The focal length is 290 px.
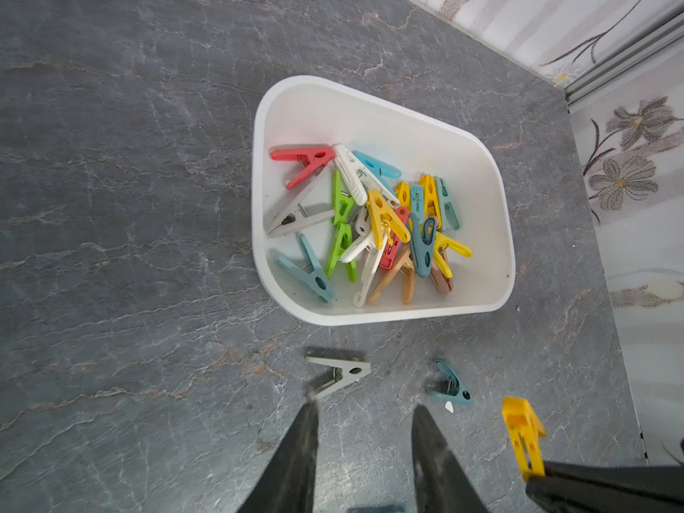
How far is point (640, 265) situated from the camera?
0.510 meters

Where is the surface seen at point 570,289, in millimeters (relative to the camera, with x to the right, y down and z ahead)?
(361, 48, 426)

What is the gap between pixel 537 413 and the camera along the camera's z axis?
1.122 ft

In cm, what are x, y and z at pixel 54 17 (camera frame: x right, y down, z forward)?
(-18.6, -14.5, 19.9)

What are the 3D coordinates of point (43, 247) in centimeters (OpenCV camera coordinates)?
(-17.0, -0.5, 17.7)

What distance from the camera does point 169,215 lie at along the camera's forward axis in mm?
208

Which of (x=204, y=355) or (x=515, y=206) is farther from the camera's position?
(x=515, y=206)

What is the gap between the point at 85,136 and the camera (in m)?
0.195

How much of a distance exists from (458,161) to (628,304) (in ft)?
1.752

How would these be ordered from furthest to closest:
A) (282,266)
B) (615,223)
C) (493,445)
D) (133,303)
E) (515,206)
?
(615,223) > (515,206) > (493,445) > (282,266) > (133,303)

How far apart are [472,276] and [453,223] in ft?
0.202

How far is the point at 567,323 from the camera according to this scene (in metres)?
0.406

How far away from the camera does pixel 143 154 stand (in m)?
0.207

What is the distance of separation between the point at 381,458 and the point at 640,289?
0.613m

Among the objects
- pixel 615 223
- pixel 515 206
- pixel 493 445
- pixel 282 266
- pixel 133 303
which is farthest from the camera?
pixel 615 223

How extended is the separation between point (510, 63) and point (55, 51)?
0.578m

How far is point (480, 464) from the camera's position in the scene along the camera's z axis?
28.8 centimetres

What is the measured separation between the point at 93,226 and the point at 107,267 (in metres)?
0.025

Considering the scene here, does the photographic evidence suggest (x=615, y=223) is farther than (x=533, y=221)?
Yes

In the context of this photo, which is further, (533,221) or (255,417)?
(533,221)

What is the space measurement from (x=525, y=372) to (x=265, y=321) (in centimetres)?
32.6

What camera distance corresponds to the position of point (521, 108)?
45.9cm

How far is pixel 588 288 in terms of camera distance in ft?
1.485
